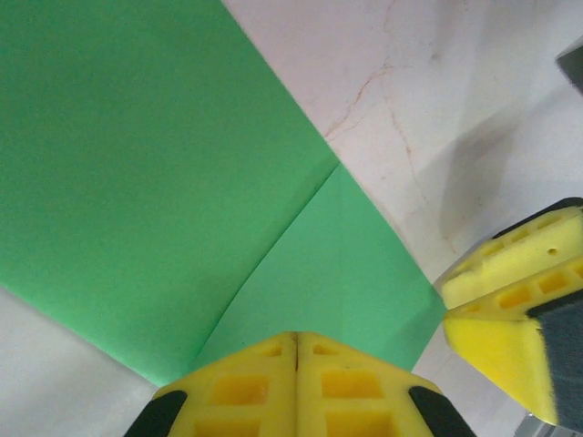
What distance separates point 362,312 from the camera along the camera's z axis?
0.149 meters

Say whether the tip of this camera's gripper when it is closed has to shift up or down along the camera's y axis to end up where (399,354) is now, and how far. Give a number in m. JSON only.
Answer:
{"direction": "down", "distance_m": 0.027}

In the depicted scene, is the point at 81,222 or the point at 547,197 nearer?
the point at 81,222

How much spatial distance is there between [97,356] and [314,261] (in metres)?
0.076

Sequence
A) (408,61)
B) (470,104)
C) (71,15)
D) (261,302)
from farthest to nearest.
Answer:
(470,104)
(408,61)
(261,302)
(71,15)

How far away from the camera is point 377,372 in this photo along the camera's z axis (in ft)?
0.227

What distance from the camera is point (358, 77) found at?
14.0cm

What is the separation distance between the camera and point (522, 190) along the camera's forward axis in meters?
0.204

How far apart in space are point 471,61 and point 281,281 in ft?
0.467

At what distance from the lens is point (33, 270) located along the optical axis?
0.092 meters

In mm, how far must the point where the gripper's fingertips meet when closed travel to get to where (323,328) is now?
48

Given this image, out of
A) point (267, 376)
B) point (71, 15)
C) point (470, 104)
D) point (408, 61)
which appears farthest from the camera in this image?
point (470, 104)

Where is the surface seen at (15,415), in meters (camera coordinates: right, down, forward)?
(-0.071, 0.051, 0.092)

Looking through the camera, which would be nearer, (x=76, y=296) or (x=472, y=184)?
(x=76, y=296)

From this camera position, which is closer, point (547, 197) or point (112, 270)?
point (112, 270)

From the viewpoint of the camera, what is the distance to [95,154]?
9.7cm

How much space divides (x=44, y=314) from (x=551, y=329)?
5.49 inches

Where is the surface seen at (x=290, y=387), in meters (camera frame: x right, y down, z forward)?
(0.000, 0.031, 0.065)

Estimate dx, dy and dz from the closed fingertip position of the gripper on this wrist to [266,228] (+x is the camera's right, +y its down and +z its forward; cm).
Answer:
(-1.0, -3.1, 3.1)

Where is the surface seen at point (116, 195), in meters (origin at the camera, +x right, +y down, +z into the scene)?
(-0.049, -0.006, 0.100)

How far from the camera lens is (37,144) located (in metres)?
0.090

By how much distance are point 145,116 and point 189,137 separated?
0.014m

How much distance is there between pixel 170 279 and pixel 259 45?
0.266 feet

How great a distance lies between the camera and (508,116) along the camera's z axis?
19.2 centimetres

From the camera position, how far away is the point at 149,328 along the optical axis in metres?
0.107

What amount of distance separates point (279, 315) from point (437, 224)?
9.0 cm

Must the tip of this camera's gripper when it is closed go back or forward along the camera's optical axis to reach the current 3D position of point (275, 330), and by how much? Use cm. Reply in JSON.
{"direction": "forward", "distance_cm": 3.6}
